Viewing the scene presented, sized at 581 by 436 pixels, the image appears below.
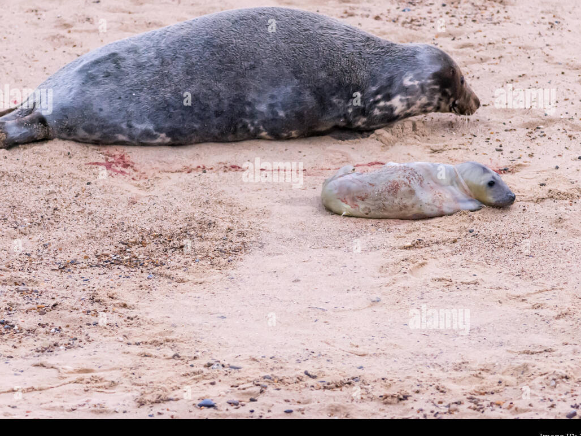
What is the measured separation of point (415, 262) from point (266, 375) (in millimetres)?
1205

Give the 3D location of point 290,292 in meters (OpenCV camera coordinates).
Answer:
(0.00, 0.31, 3.54)

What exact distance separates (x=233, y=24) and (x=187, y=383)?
3.33 m

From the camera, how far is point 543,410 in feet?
8.22

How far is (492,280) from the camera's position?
355cm

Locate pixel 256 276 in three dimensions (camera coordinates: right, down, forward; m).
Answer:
(-0.15, 0.26, 3.70)

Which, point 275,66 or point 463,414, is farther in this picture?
point 275,66

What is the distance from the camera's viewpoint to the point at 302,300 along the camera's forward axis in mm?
3452

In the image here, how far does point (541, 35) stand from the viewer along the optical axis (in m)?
6.82

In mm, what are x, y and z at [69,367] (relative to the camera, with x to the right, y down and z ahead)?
(-751, 508, 2848)

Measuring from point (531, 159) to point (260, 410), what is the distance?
308 centimetres

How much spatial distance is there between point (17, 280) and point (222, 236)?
103cm

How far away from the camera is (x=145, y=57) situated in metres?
5.37

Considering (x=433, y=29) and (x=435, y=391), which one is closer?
(x=435, y=391)

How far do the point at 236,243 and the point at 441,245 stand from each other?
0.98 m

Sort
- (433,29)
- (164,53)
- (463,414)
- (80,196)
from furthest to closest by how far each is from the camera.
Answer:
(433,29), (164,53), (80,196), (463,414)

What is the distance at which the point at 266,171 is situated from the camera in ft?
16.5

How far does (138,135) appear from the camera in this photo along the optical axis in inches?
208

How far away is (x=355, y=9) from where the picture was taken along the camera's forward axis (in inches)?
280

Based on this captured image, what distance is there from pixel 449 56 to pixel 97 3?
3.11m

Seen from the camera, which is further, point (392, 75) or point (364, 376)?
point (392, 75)

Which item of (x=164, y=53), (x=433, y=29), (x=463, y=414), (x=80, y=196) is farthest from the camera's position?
(x=433, y=29)

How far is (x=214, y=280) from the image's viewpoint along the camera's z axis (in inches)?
145
